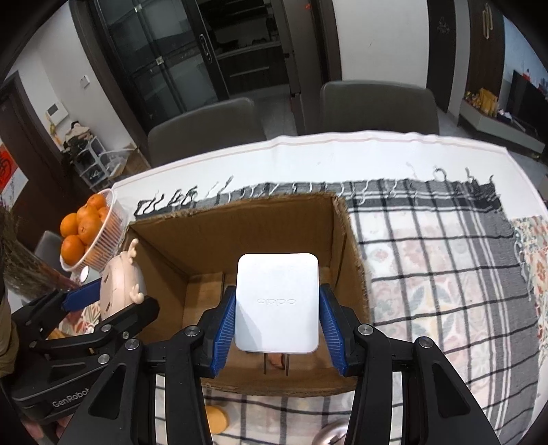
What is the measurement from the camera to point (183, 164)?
526mm

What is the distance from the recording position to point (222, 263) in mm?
272

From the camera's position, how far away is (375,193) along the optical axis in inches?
13.47

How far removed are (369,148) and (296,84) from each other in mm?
1179

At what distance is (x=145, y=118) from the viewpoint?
122.8 cm

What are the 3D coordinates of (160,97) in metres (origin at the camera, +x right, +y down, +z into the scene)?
(-0.844, -0.998, 1.104)

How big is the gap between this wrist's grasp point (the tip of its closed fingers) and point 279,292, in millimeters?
26

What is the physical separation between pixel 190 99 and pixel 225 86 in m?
0.283

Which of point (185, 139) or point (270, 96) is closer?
point (185, 139)

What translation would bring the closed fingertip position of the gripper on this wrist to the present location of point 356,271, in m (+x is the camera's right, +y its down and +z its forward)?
(0.051, -0.013, 0.002)

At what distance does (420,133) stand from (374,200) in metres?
0.359

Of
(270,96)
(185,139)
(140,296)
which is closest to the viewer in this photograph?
(140,296)

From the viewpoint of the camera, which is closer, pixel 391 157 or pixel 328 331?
pixel 328 331

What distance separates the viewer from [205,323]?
8.0 centimetres

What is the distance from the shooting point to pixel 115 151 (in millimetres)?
1189

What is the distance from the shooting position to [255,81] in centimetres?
249.6

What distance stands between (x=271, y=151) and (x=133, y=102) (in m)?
1.485

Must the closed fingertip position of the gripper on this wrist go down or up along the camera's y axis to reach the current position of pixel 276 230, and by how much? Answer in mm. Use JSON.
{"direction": "up", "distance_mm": 42}

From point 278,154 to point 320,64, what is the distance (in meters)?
1.141

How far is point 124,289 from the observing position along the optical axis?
0.112 metres

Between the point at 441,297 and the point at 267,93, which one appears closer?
the point at 441,297

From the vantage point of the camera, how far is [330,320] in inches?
3.40

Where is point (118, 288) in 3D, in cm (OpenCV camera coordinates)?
(-10.8, 3.6, 11.0)

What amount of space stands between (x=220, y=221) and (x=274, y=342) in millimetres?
130

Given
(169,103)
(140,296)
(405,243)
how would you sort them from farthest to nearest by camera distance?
(169,103) → (405,243) → (140,296)

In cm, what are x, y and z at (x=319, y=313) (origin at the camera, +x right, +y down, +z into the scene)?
(2.1, 3.9, 10.1)

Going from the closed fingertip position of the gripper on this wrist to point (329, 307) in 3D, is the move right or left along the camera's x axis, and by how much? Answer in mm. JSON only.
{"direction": "right", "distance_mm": 23}
